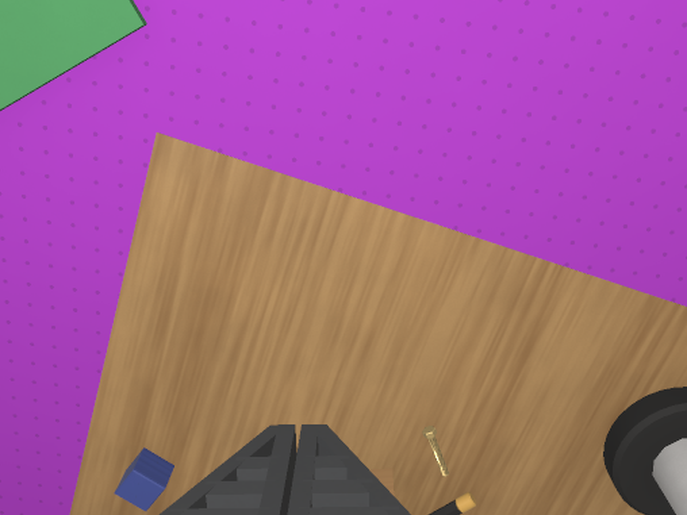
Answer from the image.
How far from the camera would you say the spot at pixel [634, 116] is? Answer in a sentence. The depth is 351mm.
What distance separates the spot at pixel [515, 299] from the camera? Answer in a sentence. I'd estimate 390mm.
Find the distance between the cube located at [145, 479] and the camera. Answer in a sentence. It's 415mm away.
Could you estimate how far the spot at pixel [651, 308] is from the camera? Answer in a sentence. I'd estimate 390mm.
